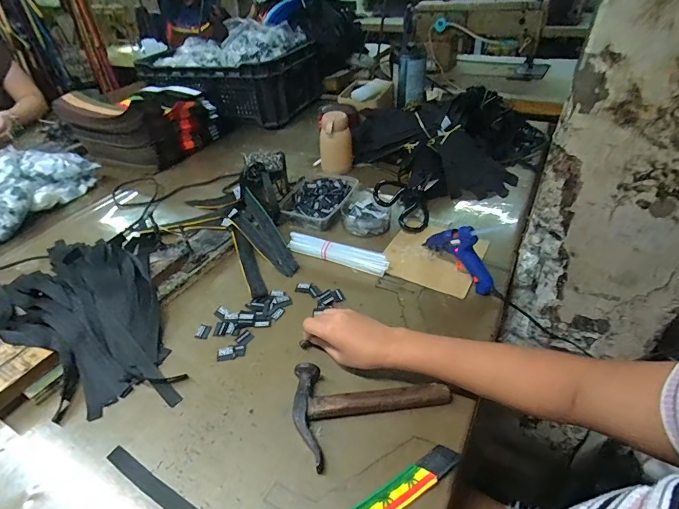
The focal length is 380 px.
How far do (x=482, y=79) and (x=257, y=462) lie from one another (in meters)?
1.489

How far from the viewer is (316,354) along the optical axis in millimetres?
528

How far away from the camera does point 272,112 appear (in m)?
1.207

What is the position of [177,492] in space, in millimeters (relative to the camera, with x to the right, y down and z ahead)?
(-169, 249, 402)

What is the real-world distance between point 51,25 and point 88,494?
8.126 ft

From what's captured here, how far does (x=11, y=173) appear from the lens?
887 millimetres

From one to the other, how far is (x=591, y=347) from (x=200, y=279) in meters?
0.649

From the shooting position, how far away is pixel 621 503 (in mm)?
245

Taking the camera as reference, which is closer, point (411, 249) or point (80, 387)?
point (80, 387)

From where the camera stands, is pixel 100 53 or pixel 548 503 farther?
pixel 100 53

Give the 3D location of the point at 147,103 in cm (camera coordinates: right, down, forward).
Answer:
(-47.6, -37.3, 94.8)

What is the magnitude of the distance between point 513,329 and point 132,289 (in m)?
0.633

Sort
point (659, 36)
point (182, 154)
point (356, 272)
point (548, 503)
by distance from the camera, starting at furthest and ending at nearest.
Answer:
point (182, 154)
point (548, 503)
point (356, 272)
point (659, 36)

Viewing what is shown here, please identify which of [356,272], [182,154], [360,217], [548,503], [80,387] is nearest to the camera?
[80,387]

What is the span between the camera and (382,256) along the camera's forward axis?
653 mm

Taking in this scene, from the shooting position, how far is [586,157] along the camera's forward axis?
1.486 ft

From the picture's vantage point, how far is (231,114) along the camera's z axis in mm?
1280

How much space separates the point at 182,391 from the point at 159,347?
0.082 metres

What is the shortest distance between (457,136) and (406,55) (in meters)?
0.435

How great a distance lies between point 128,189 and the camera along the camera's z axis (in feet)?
3.038

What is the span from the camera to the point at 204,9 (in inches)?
82.53

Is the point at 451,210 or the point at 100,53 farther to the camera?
the point at 100,53

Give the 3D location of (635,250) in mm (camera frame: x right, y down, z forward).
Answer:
(380, -5, 491)
